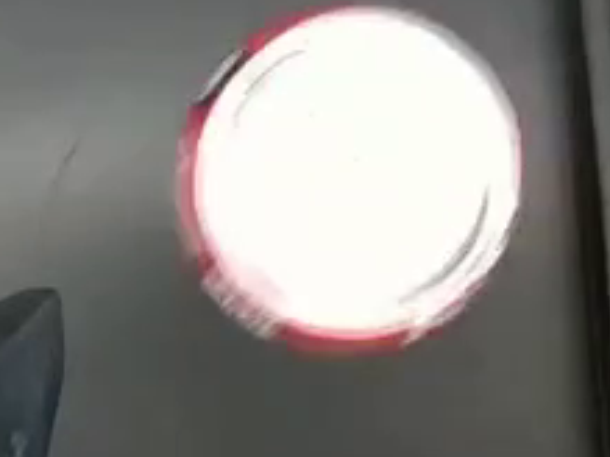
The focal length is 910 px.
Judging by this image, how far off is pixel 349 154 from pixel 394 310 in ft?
0.093

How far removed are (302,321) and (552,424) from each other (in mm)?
156

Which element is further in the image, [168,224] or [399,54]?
[168,224]

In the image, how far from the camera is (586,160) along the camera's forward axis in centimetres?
28.2

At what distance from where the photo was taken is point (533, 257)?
0.286 m

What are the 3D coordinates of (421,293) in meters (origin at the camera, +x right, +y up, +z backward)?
(0.020, -0.011, -0.159)

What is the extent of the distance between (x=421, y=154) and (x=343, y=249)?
0.021 metres

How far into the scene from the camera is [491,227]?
16.1 centimetres

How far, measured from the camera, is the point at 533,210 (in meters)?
0.285

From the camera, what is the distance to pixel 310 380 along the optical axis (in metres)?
0.282

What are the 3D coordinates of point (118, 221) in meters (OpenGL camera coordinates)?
(-0.058, 0.002, -0.279)

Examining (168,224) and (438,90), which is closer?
(438,90)

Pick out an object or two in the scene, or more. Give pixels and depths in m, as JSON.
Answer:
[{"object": "can", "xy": [352, 179], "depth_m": 0.155}]

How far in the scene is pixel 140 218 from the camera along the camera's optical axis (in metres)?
0.280

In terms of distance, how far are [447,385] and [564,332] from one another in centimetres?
4.0

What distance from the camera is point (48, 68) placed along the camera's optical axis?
0.278m

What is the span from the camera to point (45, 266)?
278 millimetres
